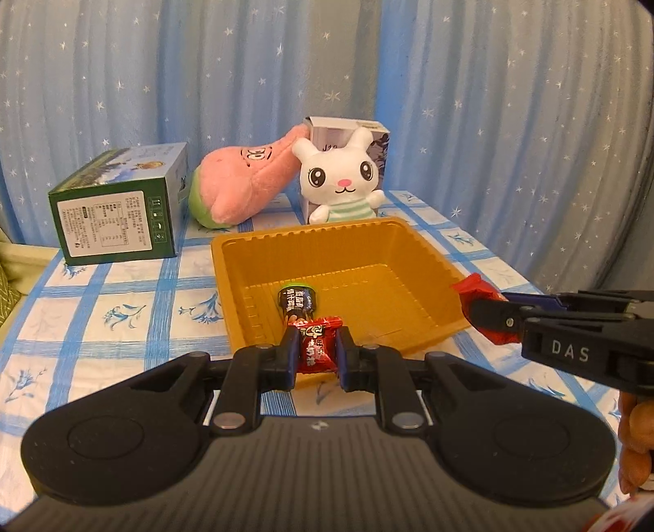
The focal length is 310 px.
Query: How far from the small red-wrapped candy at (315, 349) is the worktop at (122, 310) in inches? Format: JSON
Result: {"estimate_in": 12.1}
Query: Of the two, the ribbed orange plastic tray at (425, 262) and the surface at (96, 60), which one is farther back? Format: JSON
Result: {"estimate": "surface at (96, 60)"}
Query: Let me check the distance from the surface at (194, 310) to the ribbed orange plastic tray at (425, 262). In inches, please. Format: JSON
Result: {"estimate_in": 11.8}
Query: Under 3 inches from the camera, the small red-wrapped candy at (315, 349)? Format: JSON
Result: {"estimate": false}
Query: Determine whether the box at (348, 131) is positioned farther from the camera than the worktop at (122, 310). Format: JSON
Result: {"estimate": true}
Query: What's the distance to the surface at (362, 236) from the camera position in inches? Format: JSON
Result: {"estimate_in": 16.6}
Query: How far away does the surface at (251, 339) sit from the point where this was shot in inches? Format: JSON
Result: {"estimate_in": 11.9}
